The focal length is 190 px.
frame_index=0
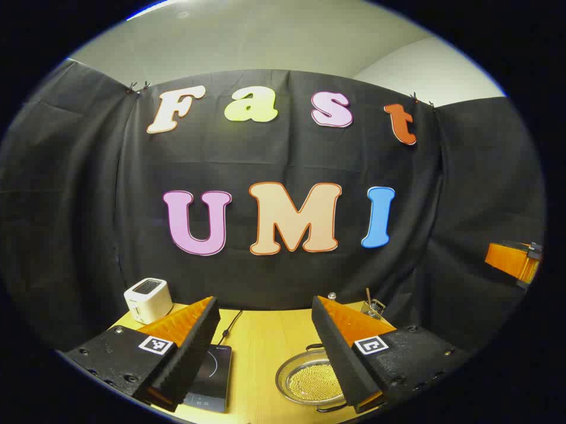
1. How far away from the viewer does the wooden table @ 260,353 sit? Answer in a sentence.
In camera coordinates, the wooden table @ 260,353 has a depth of 448 mm.
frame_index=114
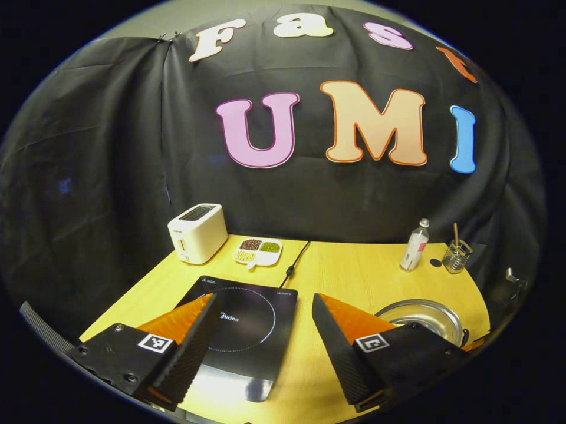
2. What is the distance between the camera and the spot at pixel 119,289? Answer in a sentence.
The distance from the camera to the spot at pixel 119,289 is 476 mm.
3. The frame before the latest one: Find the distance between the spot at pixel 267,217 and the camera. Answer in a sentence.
The z-distance from the camera to the spot at pixel 267,217 is 681 mm.
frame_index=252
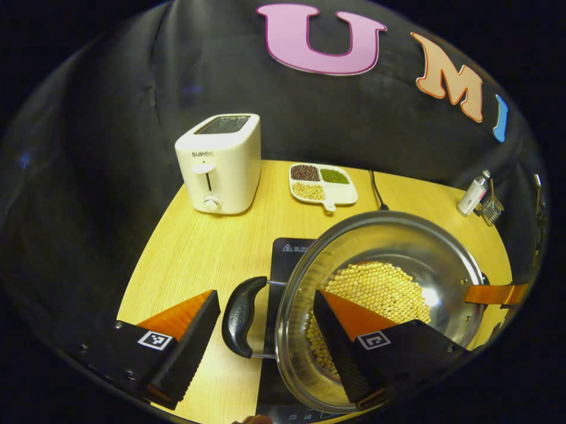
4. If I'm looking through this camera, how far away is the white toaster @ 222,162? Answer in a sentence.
The white toaster @ 222,162 appears at a camera distance of 244 mm.
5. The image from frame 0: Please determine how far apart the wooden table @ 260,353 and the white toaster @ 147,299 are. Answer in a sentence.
Taking depth into account, the wooden table @ 260,353 and the white toaster @ 147,299 are 450 mm apart.
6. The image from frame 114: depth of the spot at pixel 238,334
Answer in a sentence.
From the lens, the spot at pixel 238,334 is about 282 mm away.
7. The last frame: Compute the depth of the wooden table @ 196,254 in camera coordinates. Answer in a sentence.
The photo places the wooden table @ 196,254 at a depth of 261 mm.
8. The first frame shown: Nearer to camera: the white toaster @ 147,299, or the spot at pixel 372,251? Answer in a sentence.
Depth-wise, of the white toaster @ 147,299 and the spot at pixel 372,251, the nearer is the white toaster @ 147,299.
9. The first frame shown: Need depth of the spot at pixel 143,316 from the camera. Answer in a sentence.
The camera depth at the spot at pixel 143,316 is 436 mm.
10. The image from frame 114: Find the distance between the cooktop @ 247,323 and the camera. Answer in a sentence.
The camera depth at the cooktop @ 247,323 is 312 mm.
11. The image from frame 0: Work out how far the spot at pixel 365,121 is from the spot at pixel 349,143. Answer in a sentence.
Measured in 3D, the distance from the spot at pixel 365,121 to the spot at pixel 349,143 is 166 mm.
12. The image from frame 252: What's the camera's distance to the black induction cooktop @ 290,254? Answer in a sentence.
From the lens, the black induction cooktop @ 290,254 is about 240 mm away.
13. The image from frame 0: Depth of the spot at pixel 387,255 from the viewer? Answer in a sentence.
The distance from the camera to the spot at pixel 387,255 is 741 mm.
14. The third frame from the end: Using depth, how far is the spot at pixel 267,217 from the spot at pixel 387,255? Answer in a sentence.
Going straight from the spot at pixel 267,217 to the spot at pixel 387,255 covers 568 mm.
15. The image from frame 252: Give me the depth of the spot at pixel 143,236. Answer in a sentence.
The distance from the camera to the spot at pixel 143,236 is 447 mm.
